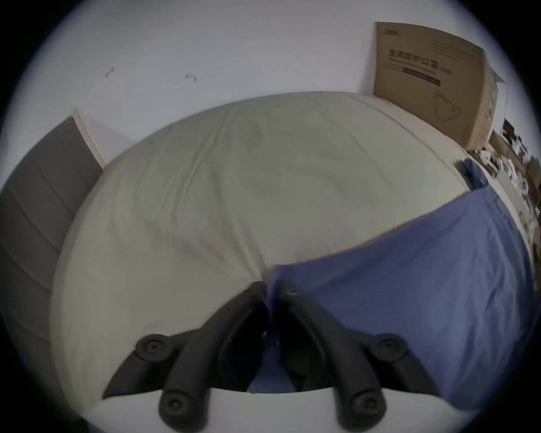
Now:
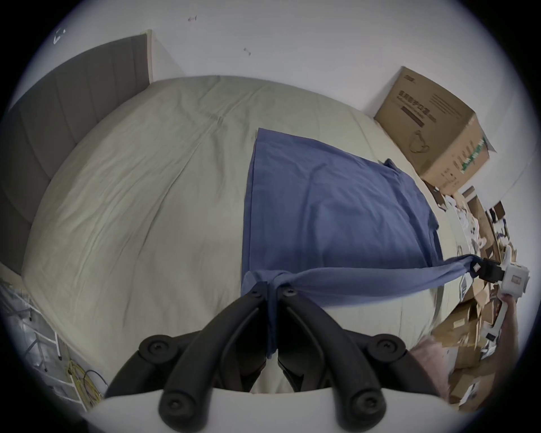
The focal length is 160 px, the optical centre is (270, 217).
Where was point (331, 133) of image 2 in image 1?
[382, 148]
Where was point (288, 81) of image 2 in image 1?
[260, 91]
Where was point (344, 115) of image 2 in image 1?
[357, 106]
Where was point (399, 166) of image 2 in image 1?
[454, 152]
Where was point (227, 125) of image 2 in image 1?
[182, 247]
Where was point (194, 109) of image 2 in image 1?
[129, 212]
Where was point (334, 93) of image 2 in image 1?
[320, 83]
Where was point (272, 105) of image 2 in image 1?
[257, 137]
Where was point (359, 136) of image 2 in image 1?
[401, 131]
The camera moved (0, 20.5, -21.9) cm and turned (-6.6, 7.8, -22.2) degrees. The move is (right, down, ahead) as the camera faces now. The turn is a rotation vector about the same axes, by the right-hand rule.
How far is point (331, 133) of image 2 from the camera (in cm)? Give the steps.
In image 1: (382, 148)
Lens distortion: too large to triangulate
Depth by eye ≈ 45.0 cm
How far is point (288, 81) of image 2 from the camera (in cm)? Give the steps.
In image 1: (260, 91)
Lens distortion: too large to triangulate
Depth by eye ≈ 70.8 cm
